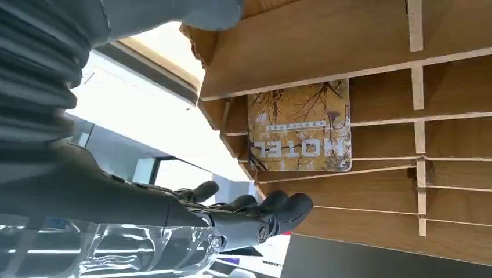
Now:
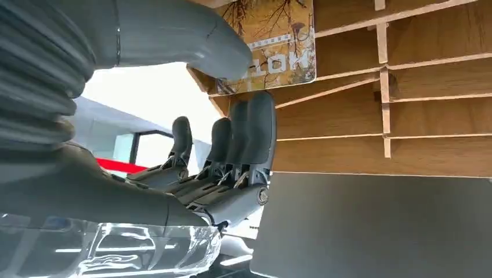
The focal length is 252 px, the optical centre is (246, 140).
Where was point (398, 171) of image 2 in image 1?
[435, 253]
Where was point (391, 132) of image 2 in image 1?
[427, 214]
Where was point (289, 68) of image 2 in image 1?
[324, 153]
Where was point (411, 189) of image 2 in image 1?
[447, 262]
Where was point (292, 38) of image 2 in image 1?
[327, 125]
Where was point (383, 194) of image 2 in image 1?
[415, 264]
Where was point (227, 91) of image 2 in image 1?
[259, 166]
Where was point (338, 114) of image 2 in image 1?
[369, 186]
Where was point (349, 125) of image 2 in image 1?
[380, 201]
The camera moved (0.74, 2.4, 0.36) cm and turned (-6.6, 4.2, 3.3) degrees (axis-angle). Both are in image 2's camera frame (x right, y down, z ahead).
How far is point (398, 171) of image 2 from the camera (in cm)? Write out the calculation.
In image 1: (435, 253)
Lens distortion: small
Without the rotation = (435, 253) rotated by (6.6, -4.2, -3.3) degrees = (406, 206)
Parallax in y = 206 - 171 = 35 px
Pixels from centre = 206 - 140 = 66 px
Depth = (focal length · move down - pixels from centre · move ahead) / parallax = (252 · 2.4 - 66 · 0.36) / 35 = (604.8 - 23.76) / 35 = 581.04 / 35 = 16.6 cm
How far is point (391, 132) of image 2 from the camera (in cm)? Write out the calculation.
In image 1: (427, 214)
Lens distortion: small
Without the rotation = (427, 214) rotated by (6.6, -4.2, -3.3) degrees = (399, 171)
Parallax in y = 171 - 132 = 39 px
Pixels from centre = 171 - 140 = 31 px
Depth = (focal length · move down - pixels from centre · move ahead) / parallax = (252 · 2.4 - 31 · 0.36) / 39 = (604.8 - 11.16) / 39 = 593.64 / 39 = 15.2 cm
